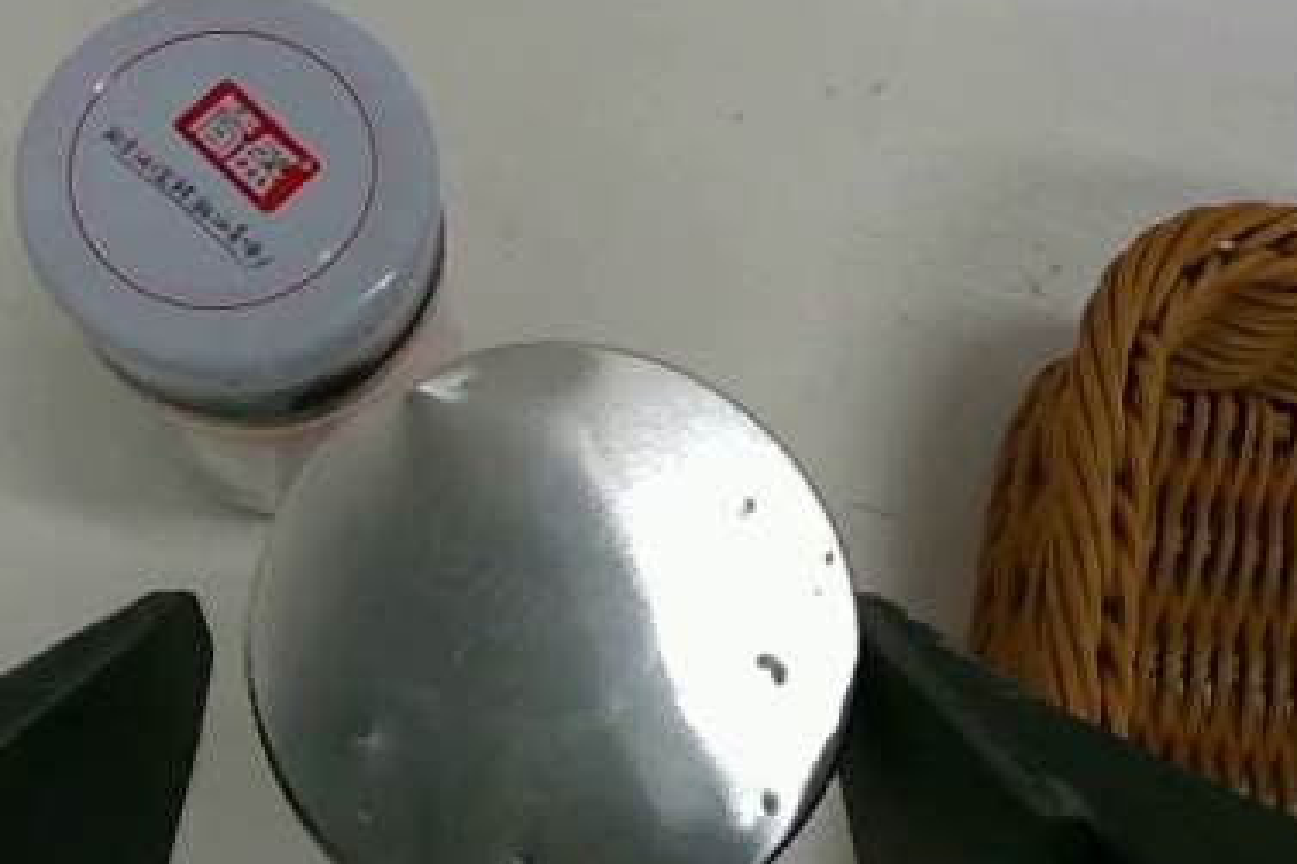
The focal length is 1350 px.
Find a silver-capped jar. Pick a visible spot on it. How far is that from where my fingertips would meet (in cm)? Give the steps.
Where the fingertips would meet: at (510, 627), depth ≈ 14.9 cm
Silver-capped jar: at (228, 163), depth ≈ 19.4 cm
Ahead = object depth - fingertip depth = 19.4 - 14.9 = 4.5 cm
Right of the fingertips ≈ -4.2 cm
Down from the fingertips ≈ -6.2 cm
Distance = sqrt(ahead^2 + right^2 + down^2) = sqrt(4.5^2 + (-4.2)^2 + (-6.2)^2) = 8.7 cm
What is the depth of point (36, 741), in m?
0.10
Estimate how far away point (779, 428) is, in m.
0.29
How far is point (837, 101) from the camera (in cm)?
30.9
